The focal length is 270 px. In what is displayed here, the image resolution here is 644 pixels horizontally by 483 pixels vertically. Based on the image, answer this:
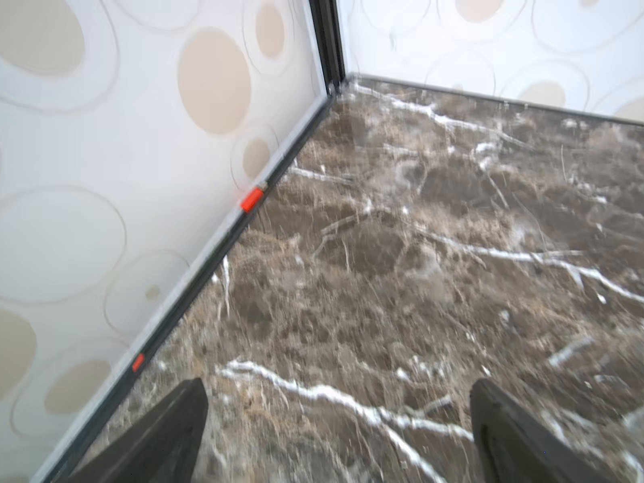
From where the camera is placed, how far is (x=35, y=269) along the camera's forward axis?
24.2 centimetres

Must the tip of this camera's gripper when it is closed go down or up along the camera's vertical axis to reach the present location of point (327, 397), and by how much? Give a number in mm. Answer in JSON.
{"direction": "down", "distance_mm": 77}

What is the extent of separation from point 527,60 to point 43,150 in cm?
52.6

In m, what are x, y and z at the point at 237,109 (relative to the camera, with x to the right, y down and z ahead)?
(-0.111, -0.164, 0.365)

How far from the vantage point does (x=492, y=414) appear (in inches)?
3.10

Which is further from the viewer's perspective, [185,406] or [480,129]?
[480,129]

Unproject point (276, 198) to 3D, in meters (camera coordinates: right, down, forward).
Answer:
(-0.058, -0.052, 0.358)

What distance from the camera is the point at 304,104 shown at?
0.478 metres

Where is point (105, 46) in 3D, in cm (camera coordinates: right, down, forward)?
(-18.1, -15.3, 23.6)

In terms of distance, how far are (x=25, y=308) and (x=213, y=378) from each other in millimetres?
167

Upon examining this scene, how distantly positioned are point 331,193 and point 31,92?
10.52 inches

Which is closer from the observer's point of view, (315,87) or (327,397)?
(327,397)

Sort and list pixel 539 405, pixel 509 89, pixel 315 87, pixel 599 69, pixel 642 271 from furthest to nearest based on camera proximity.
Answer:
pixel 315 87 → pixel 509 89 → pixel 599 69 → pixel 642 271 → pixel 539 405

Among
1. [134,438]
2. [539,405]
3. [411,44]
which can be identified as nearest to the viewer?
[134,438]

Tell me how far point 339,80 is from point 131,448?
0.539m

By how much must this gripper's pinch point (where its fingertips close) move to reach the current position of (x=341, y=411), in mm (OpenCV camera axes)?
(12, 85, 134)

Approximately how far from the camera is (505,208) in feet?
0.930

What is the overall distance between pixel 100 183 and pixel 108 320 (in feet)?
0.464

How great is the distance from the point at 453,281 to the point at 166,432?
25.1 centimetres

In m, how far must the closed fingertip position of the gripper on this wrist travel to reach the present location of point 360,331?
0.168

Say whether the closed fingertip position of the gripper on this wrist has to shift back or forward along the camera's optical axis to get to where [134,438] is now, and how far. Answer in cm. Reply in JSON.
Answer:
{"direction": "back", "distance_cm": 2.5}

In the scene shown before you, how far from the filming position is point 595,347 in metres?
0.210

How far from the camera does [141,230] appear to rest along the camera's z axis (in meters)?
0.308

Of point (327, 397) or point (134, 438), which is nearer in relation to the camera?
point (134, 438)

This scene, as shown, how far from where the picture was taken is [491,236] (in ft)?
0.895

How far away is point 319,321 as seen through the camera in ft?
0.884

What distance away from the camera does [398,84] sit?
1.378 feet
